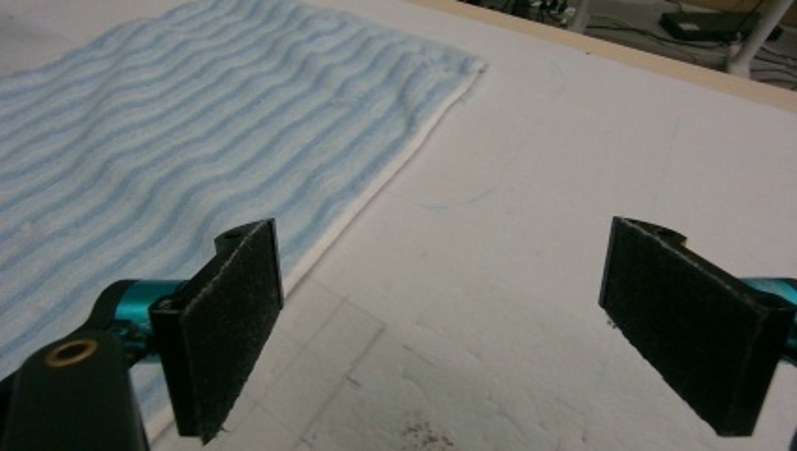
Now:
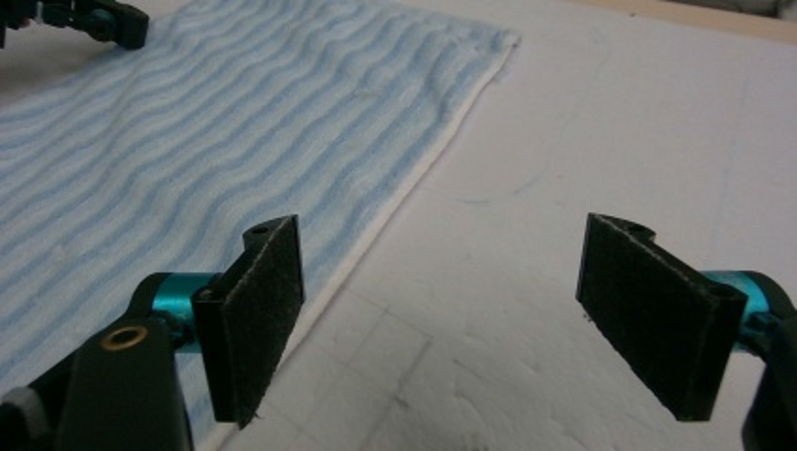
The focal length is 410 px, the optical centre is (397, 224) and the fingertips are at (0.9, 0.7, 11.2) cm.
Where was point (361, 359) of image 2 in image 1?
[318, 342]
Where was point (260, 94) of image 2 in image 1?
[240, 96]
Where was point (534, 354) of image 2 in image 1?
[477, 343]
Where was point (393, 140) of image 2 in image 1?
[363, 146]
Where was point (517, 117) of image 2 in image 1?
[479, 134]
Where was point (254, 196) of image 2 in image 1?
[228, 188]
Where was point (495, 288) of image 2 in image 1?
[446, 284]
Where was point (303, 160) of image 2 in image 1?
[277, 159]
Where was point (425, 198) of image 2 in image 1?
[389, 200]
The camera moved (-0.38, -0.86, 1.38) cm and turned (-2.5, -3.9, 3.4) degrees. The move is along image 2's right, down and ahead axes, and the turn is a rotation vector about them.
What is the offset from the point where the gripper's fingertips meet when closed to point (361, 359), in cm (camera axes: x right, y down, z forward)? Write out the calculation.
Match in image 1: (318, 342)
Lens distortion: small
Corrected for the turn = (318, 342) rotated by (2.5, 3.9, -3.4) degrees = (354, 325)
Shift in y = 325 − 359 = -34 px
Pixels from centre = 325 − 224 = 101 px
Depth = (focal length × move down − pixels from centre × move ahead) / shift = (410 × (-0.86) − 101 × 1.38) / (-34) = (-352.6 − 139.38) / (-34) = -491.98 / (-34) = 14.5 cm
Right of the camera = (x − centre x) × depth / focal length = (361 − 397) × 14.5 / 410 = -1.3 cm
Down from the camera = (y − centre y) × depth / focal length = (359 − 224) × 14.5 / 410 = 4.8 cm
From the fingertips = (right, down, depth) − fingertips = (-1.3, 4.8, 14.5) − (0.9, 0.7, 11.2) = (-2.2, 4.1, 3.3) cm
Between the fingers? no
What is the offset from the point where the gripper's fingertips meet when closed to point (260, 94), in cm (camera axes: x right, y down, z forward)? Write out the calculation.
Match in image 1: (240, 96)
Lens distortion: small
Corrected for the turn = (240, 96) rotated by (2.5, 3.9, -3.4) degrees = (262, 88)
Shift in y = 88 − 94 = -6 px, too small to triangulate
Depth by eye ≈ 24.6 cm
Right of the camera = (x − centre x) × depth / focal length = (260 − 397) × 24.6 / 410 = -8.2 cm
Down from the camera = (y − centre y) × depth / focal length = (94 − 224) × 24.6 / 410 = -7.8 cm
From the fingertips = (right, down, depth) − fingertips = (-8.2, -7.8, 24.6) − (0.9, 0.7, 11.2) = (-9.1, -8.5, 13.4) cm
Between the fingers? no
